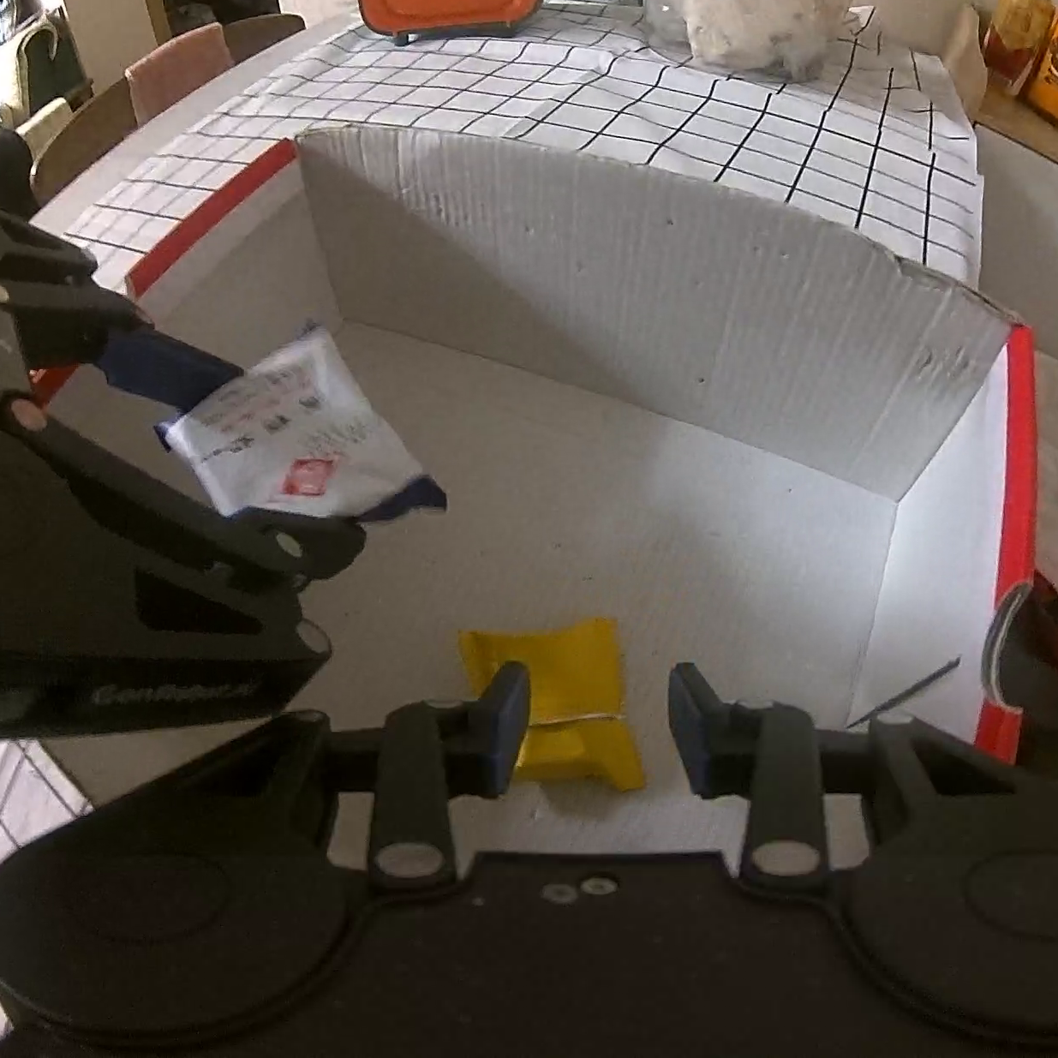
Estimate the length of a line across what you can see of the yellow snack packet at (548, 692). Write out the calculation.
Physical size ≈ 4.8 cm
Edges: (537, 631), (564, 781)
Size in pixels = √((564 - 537)² + (781 - 631)²) = 152 px
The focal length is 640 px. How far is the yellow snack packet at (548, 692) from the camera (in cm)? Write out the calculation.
Depth = focal length × physical size / size in pixels = 640 × 4.8 / 152 = 20.2 cm
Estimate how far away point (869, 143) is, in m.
0.417
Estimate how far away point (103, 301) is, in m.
0.113
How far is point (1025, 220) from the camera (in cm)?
51.4
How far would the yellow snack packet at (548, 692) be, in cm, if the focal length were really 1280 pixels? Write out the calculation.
Depth = focal length × physical size / size in pixels = 1280 × 4.8 / 152 = 40.4 cm
